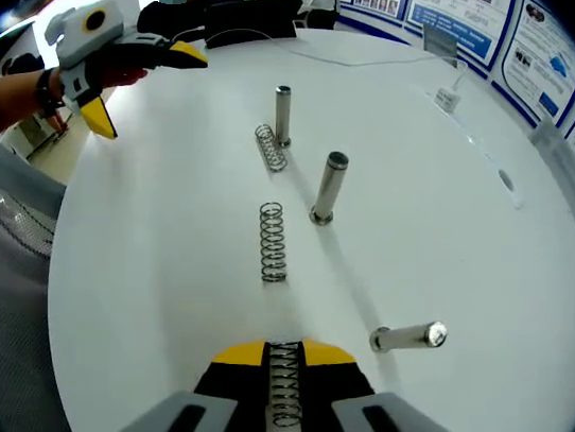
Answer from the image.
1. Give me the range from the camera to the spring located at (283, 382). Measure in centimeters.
Around 10.1 cm.
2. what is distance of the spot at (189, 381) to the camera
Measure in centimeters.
Around 9.7 cm.
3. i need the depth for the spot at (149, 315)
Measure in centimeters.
Around 11.6 cm.
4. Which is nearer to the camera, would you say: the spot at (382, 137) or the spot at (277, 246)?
The spot at (277, 246).
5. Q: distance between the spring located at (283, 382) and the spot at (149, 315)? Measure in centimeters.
Around 9.6 cm.
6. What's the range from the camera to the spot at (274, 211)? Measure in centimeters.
Around 16.1 cm.
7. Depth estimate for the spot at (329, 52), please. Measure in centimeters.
Around 37.6 cm.
